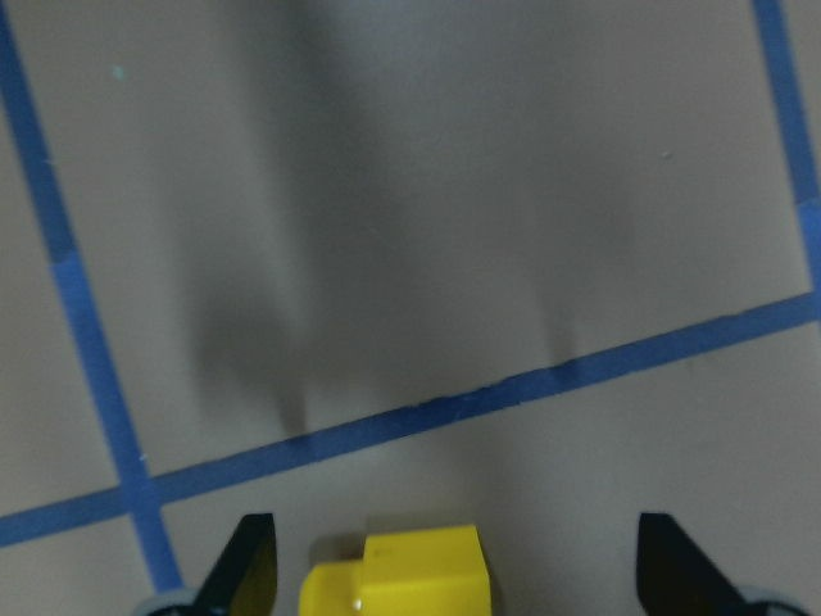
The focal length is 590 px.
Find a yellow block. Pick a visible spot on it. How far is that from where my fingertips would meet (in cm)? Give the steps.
Where the fingertips would meet: at (460, 523), depth ≈ 16.0 cm
Yellow block: at (420, 571), depth ≈ 17.3 cm
Ahead = object depth - fingertip depth = 17.3 - 16.0 = 1.3 cm
Right of the fingertips ≈ -1.1 cm
Down from the fingertips ≈ 1.8 cm
Distance = √(ahead² + right² + down²) = √(1.3² + (-1.1)² + 1.8²) = 2.5 cm
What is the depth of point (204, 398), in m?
0.176
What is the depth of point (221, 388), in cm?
17.6
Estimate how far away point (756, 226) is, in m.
0.178
